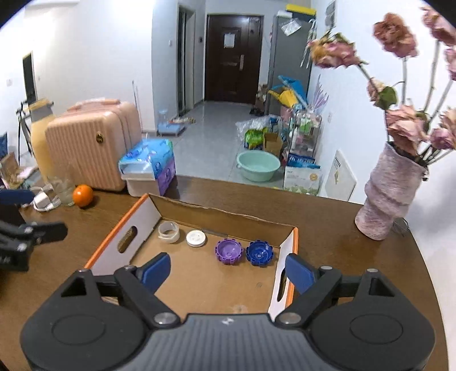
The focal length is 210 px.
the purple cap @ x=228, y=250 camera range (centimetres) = 41.7
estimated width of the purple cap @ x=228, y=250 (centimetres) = 5.4
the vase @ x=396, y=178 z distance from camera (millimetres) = 354
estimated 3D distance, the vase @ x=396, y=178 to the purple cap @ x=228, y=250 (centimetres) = 40.0
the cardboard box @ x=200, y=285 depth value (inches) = 14.6
